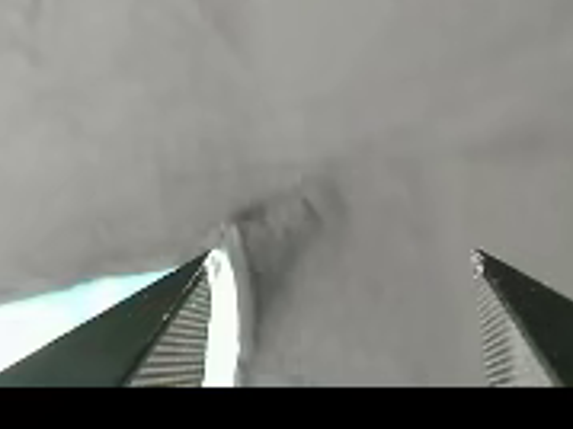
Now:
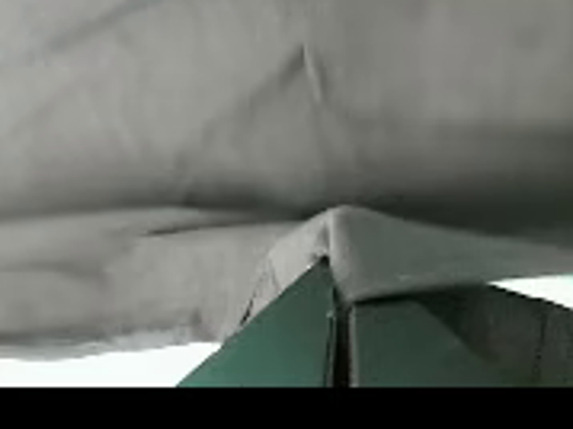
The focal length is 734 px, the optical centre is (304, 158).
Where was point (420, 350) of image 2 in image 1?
on the gripper
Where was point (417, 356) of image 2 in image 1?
on the gripper
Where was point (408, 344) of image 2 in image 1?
on the gripper
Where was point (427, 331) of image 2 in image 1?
on the gripper
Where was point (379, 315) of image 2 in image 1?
on the gripper
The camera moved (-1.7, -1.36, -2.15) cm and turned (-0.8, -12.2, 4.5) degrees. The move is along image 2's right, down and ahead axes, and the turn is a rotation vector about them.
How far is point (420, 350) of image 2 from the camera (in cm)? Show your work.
Same point in image 1: it moves with the camera, so can't triangulate
Depth ≈ 11.5 cm
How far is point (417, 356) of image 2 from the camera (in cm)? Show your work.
Same point in image 1: it moves with the camera, so can't triangulate
Depth ≈ 11.3 cm
